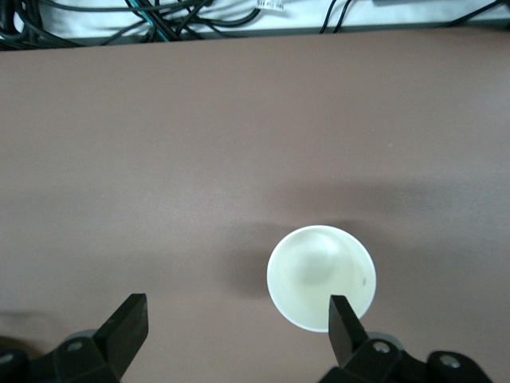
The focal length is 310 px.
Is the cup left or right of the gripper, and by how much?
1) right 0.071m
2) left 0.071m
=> 1)
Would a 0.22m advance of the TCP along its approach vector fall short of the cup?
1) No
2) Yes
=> 1)
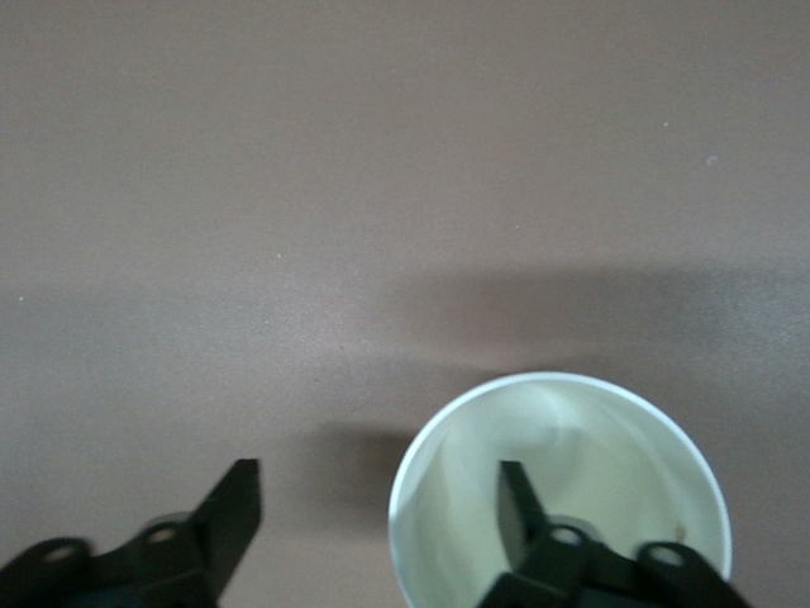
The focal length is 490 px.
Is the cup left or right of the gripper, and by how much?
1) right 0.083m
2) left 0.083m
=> 1)
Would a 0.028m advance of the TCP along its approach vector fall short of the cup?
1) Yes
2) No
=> 2)
